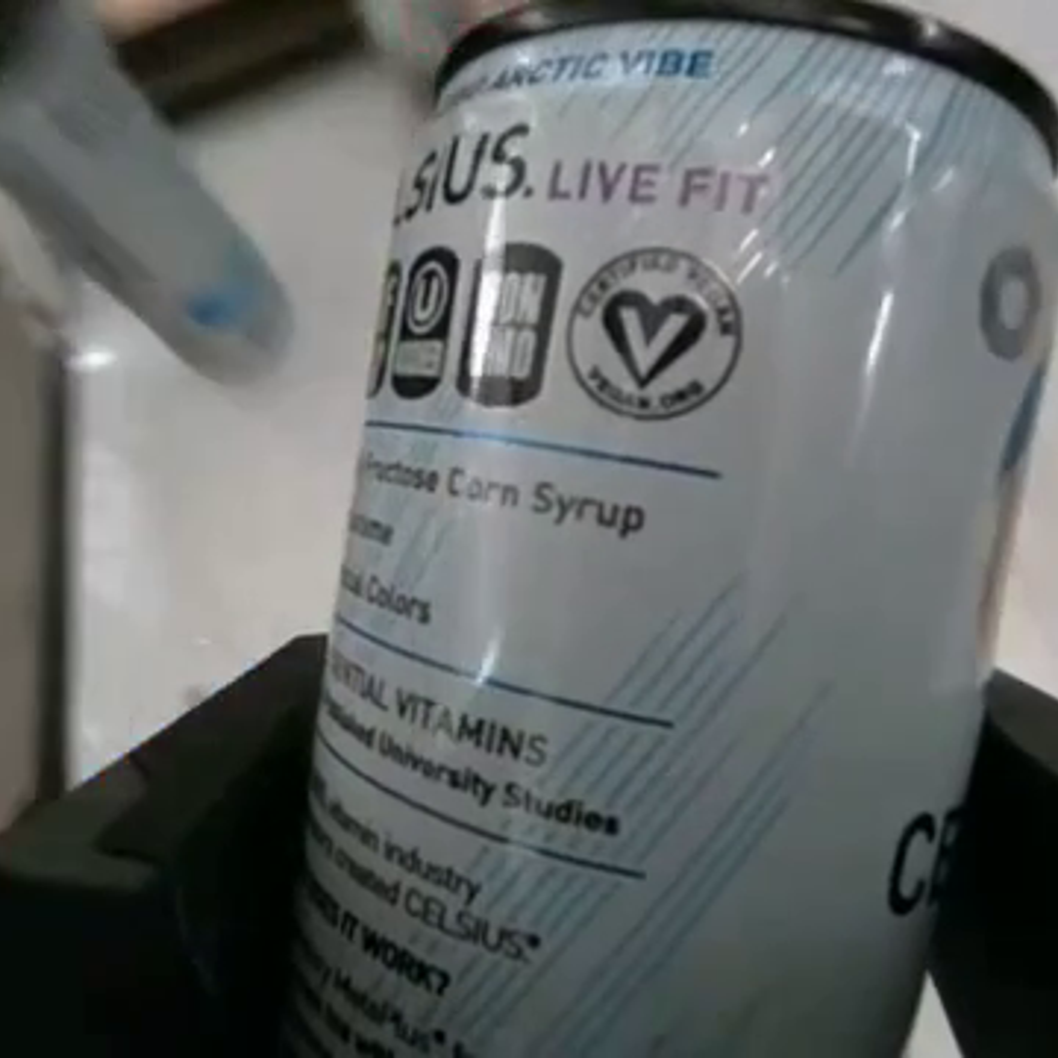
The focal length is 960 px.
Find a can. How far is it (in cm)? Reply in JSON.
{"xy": [730, 263], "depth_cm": 6.4}
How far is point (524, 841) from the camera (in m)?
0.07
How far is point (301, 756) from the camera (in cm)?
9.1
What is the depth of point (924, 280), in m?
0.07
